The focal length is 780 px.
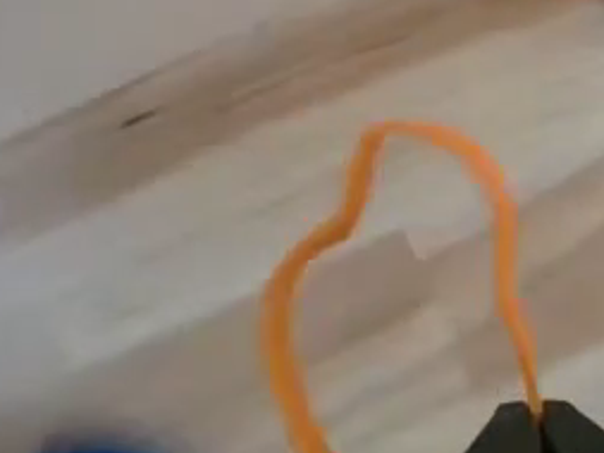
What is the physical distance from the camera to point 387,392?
16.5cm

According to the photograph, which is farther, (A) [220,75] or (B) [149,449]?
(B) [149,449]

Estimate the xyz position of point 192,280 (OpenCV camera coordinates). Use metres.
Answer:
(-0.020, 0.011, 0.158)

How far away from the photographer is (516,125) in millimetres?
144

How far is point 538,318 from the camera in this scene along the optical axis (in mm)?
158

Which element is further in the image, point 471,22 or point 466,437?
point 466,437

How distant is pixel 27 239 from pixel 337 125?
6.1 cm

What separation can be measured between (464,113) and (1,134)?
8.1cm

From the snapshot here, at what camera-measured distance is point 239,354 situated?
6.40 inches

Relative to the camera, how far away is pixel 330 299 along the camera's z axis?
0.158 metres

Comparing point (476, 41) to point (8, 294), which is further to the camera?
point (8, 294)

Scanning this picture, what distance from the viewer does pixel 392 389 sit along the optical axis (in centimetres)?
16.5

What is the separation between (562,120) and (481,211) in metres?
0.023

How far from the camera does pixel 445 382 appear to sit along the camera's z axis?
6.45 inches

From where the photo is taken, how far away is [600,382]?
163mm

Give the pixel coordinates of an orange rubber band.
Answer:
(323, 325)

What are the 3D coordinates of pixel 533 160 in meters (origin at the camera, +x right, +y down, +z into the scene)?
(0.045, -0.013, 0.146)

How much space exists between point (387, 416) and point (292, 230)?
0.047 meters
